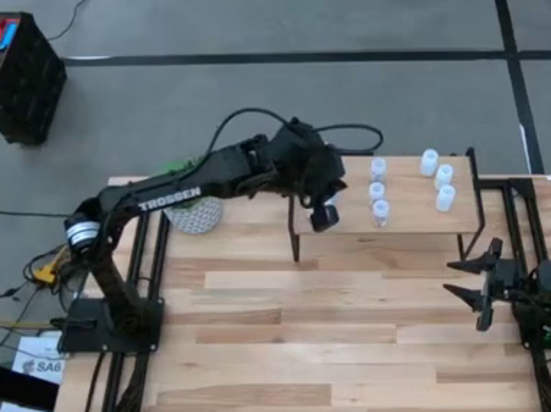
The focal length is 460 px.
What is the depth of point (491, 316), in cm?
84.4
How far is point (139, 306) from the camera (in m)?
0.905
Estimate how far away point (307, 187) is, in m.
0.810
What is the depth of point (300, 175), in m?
0.788
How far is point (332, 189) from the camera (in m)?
0.840
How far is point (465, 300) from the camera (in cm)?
90.3
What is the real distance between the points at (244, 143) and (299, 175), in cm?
10.8
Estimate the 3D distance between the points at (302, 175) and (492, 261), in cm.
40.8
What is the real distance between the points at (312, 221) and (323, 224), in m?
0.029
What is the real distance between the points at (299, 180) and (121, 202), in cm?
28.2
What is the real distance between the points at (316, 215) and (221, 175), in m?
0.196
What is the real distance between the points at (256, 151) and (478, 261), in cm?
47.6
